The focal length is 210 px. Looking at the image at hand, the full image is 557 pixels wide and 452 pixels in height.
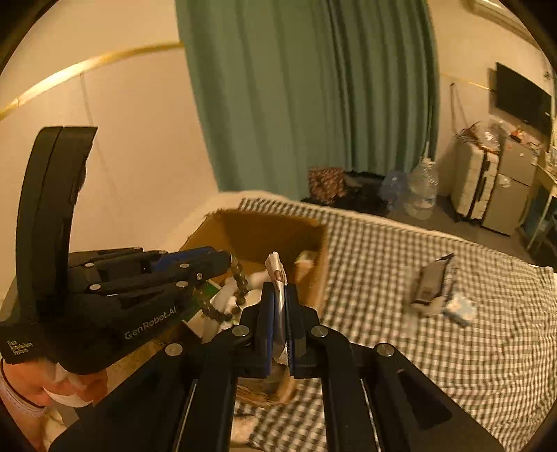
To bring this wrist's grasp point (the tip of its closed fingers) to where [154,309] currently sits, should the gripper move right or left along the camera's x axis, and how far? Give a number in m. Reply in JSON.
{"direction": "left", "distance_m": 0.058}

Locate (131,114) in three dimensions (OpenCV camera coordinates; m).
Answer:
(-0.362, -0.292, 0.376)

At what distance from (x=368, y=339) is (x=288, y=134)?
3.478ft

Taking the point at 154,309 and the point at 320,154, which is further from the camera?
the point at 320,154

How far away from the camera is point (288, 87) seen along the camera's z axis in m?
0.97

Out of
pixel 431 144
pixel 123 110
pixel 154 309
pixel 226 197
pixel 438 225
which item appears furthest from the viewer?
pixel 431 144

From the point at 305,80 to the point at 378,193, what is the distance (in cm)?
99.8

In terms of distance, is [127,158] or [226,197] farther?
[226,197]

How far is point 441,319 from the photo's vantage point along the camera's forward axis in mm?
288

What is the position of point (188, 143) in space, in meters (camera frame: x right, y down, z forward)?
(-0.267, -0.268, 0.560)

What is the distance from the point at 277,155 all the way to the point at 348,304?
34.40 inches

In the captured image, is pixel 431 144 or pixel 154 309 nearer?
pixel 154 309

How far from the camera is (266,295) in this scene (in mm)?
99

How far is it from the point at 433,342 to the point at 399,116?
189.5 centimetres

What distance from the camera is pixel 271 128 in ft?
3.14

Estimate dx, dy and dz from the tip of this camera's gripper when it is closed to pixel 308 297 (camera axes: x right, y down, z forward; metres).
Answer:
(0.034, 0.038, 0.108)

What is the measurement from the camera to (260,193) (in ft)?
2.19

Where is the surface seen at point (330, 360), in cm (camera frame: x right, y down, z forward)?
(1.8, 4.4, 6.4)

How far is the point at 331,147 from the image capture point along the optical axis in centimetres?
172.9

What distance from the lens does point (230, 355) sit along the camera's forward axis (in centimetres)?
6.6

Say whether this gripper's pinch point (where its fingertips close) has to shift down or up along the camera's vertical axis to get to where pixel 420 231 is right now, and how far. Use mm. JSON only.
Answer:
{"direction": "up", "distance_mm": 39}

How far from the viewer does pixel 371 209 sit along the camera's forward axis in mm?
1461

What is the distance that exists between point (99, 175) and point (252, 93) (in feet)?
2.30

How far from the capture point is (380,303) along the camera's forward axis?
0.35m

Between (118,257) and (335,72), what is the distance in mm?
2008

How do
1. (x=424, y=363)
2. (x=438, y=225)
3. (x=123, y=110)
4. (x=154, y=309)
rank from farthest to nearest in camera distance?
(x=438, y=225) > (x=123, y=110) > (x=424, y=363) > (x=154, y=309)

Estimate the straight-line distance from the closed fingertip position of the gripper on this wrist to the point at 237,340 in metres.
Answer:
0.06
